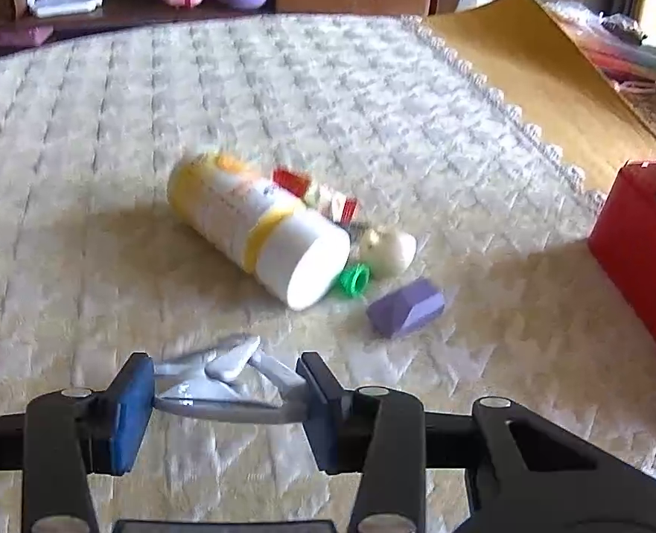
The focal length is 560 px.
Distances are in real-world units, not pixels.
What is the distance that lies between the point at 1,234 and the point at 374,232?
8.91 inches

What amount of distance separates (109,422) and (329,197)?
256 millimetres

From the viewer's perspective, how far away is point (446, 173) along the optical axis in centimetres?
40.5

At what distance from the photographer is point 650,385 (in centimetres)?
27.4

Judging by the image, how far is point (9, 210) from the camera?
1.045 ft

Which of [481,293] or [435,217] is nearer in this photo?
[481,293]

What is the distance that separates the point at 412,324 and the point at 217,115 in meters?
0.252

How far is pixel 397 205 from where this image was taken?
36.7cm

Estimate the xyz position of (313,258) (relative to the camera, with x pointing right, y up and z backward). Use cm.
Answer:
(-0.7, 0.4, -26.8)

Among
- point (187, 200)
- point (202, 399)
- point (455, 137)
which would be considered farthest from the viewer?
point (455, 137)

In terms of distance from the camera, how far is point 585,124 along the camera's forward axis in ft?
1.675

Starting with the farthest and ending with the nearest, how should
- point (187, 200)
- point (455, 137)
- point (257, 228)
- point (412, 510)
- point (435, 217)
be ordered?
point (455, 137) > point (435, 217) > point (187, 200) > point (257, 228) > point (412, 510)

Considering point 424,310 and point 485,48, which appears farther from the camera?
point 485,48

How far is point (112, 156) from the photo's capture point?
37.5 centimetres

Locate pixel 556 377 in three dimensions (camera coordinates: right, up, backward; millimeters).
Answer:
(122, -59, -273)

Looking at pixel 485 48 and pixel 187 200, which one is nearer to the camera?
pixel 187 200

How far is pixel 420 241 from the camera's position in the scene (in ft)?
1.127

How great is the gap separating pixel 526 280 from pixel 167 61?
0.389 meters

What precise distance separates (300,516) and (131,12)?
170.2 centimetres

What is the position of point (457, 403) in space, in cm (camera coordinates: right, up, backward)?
(6.3, -6.5, -25.6)

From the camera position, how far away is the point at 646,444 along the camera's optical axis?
9.68 inches

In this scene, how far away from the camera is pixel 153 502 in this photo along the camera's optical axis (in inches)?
7.92

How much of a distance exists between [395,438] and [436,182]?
0.327 m
